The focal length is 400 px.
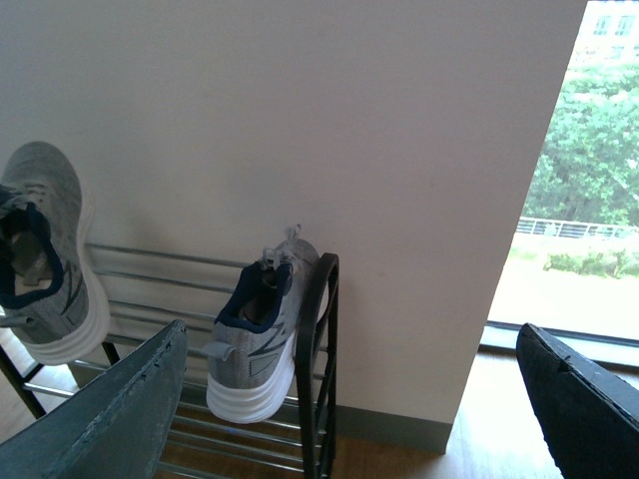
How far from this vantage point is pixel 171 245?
65.1cm

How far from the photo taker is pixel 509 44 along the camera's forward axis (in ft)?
1.41

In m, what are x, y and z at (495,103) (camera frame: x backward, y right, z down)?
(-0.467, 0.208, -0.167)

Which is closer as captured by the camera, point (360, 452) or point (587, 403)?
point (587, 403)

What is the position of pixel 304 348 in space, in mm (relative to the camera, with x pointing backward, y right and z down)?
(-380, -15, 100)

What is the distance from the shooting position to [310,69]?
481mm

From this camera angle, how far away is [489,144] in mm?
493

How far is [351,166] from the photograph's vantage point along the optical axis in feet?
1.76

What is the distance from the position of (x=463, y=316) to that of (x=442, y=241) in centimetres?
14.8

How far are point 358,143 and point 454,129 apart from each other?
12.0 centimetres

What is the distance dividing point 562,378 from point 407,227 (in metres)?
0.50

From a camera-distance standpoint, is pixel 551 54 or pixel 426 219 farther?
pixel 426 219

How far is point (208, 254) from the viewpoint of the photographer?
651 millimetres

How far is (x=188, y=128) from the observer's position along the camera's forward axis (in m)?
0.55

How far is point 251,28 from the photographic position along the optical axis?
467mm

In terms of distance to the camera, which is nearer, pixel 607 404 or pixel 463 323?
pixel 607 404

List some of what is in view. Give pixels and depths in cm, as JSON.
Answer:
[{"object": "placed shoe", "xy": [255, 344], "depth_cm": 38.2}]

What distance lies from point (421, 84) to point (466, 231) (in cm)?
21.3
